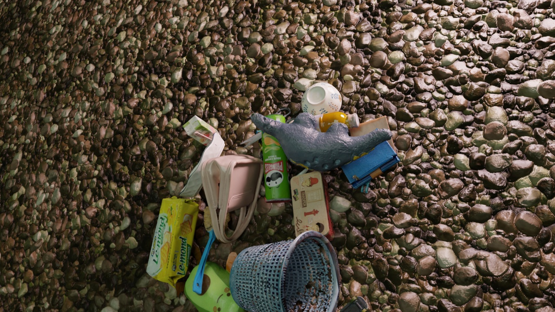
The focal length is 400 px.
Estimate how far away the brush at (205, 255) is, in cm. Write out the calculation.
Edges: (209, 211), (195, 293)
Real size parallel to the image plane ≈ 21.8 cm
Apparent size = sqrt((209 - 195)^2 + (293 - 211)^2) = 83 px
Distance from the camera = focal length * real size / apparent size = 400 * 21.8 / 83 = 105.1 cm
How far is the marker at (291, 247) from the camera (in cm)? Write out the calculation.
Edges: (263, 246), (315, 244)
Real size parallel to the image plane ≈ 13.5 cm
Apparent size = sqrt((315 - 263)^2 + (246 - 244)^2) = 52 px
Distance from the camera = focal length * real size / apparent size = 400 * 13.5 / 52 = 103.8 cm
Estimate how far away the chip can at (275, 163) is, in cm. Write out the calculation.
Edges: (272, 114), (278, 202)
Real size parallel to the image plane ≈ 23.9 cm
Apparent size = sqrt((278 - 272)^2 + (202 - 114)^2) = 88 px
Distance from the camera = focal length * real size / apparent size = 400 * 23.9 / 88 = 108.6 cm
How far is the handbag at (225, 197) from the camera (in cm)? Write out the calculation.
Edges: (232, 154), (232, 242)
Real size parallel to the image plane ≈ 22.9 cm
Apparent size = 242 - 154 = 88 px
Distance from the camera = focal length * real size / apparent size = 400 * 22.9 / 88 = 104.1 cm
